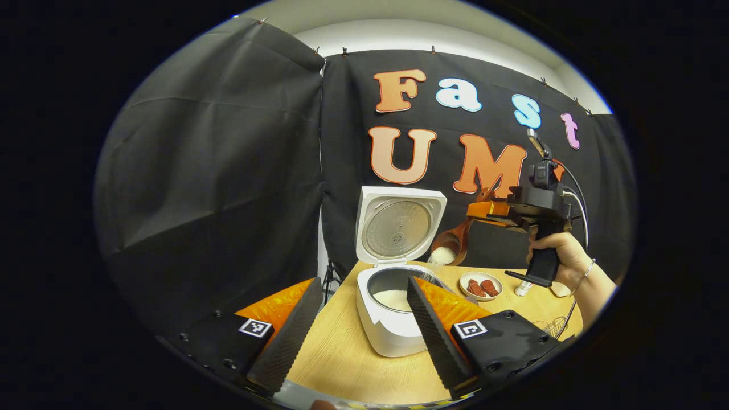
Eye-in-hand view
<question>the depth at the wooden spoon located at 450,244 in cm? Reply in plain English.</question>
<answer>About 31.7 cm from the camera.</answer>
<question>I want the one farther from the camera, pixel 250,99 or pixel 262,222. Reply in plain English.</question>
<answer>Pixel 262,222, I'd say.</answer>
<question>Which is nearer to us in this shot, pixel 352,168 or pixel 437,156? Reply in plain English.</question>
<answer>I'd say pixel 437,156.</answer>
